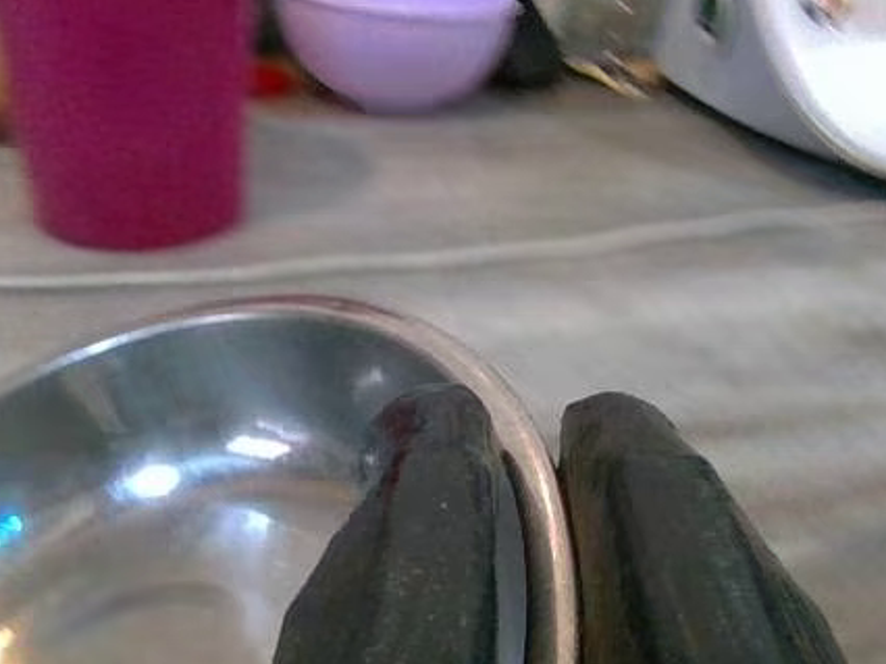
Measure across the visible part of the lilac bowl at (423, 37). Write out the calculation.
Actual size ≈ 12.5 cm
Opposite edges: (285, 37), (510, 37)
Size in the image = 510 - 285 = 225 px
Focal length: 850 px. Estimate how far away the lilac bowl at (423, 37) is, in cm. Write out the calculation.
Depth = focal length × actual size / size in the image = 850 × 12.5 / 225 = 47.2 cm
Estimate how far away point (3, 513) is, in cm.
16.8
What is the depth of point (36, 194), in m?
0.316
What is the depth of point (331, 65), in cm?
47.0
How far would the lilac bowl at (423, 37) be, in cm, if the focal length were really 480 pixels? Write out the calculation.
Depth = focal length × actual size / size in the image = 480 × 12.5 / 225 = 26.7 cm
